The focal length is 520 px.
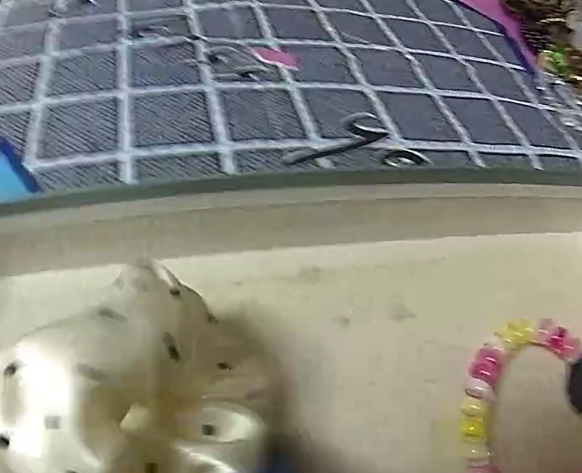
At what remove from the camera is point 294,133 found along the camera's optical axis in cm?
22.2

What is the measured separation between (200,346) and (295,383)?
3.8cm

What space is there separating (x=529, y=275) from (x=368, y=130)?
0.09 meters

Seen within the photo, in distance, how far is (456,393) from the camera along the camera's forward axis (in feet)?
0.50

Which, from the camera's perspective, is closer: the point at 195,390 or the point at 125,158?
the point at 195,390

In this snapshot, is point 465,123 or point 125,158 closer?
point 125,158

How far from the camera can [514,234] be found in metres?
0.20

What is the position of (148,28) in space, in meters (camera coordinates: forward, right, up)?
(0.266, -0.072, 0.119)

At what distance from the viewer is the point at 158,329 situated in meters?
0.11

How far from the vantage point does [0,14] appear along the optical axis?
0.27 metres

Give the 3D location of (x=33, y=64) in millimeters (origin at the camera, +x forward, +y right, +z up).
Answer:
(234, -127, 94)

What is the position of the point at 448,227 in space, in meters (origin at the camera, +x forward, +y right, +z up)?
(0.188, 0.059, 0.005)

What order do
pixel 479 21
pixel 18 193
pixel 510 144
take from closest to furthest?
pixel 18 193
pixel 510 144
pixel 479 21

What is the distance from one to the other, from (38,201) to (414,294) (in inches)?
4.88

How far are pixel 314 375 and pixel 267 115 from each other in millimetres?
124

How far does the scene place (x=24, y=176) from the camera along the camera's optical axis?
18.4 centimetres

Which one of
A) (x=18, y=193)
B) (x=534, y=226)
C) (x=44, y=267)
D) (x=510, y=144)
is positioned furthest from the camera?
(x=510, y=144)

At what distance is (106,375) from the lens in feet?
0.30

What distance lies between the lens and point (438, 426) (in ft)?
0.47

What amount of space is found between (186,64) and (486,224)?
0.16m

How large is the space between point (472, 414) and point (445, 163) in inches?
4.67

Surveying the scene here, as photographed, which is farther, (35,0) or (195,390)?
(35,0)

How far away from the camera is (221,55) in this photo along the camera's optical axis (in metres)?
0.26
